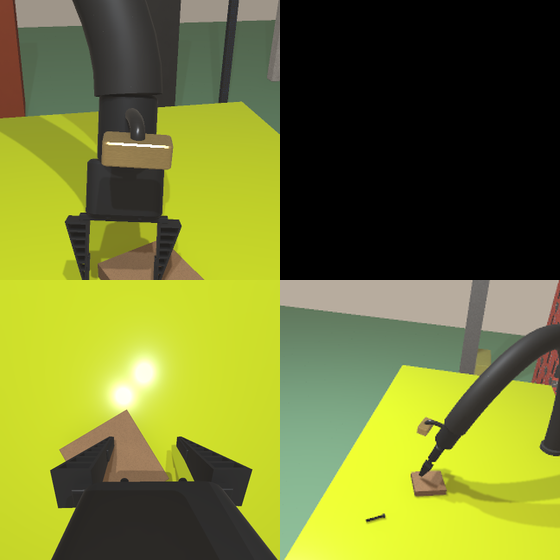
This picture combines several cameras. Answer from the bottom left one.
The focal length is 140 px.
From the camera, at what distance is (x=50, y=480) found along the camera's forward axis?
177 mm

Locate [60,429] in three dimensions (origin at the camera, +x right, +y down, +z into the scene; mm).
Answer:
(-108, 13, 184)

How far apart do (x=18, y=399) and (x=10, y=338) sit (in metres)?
0.091

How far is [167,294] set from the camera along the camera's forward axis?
0.698 ft

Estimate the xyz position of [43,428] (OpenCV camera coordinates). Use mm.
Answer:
(-130, 12, 183)

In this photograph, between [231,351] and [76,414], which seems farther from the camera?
[231,351]

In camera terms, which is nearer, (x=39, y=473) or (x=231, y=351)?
(x=39, y=473)

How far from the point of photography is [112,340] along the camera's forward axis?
20.0 centimetres

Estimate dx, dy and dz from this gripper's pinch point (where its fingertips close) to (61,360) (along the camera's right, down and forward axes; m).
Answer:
(-0.119, -0.109, 0.039)

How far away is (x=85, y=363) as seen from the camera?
7.66 inches

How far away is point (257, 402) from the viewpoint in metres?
0.202

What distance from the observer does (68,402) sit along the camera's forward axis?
0.188m

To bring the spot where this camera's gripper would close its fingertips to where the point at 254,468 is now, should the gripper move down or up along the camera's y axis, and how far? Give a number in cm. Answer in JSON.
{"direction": "down", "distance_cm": 4.5}

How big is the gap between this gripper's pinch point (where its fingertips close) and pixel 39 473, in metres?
0.147

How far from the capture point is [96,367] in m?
0.195

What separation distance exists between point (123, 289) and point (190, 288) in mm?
106

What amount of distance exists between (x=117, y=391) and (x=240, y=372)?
0.614 feet

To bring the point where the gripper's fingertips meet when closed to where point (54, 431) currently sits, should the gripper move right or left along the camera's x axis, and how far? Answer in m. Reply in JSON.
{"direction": "left", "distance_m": 0.122}

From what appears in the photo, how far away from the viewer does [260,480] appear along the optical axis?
0.191 m

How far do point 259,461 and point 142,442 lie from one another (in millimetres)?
172

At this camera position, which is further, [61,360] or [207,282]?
[207,282]

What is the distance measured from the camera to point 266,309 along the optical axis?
8.63 inches

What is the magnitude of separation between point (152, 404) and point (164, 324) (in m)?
0.126

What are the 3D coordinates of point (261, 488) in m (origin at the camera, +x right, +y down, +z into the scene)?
(0.170, 0.096, 0.189)

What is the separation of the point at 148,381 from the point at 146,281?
0.537 feet
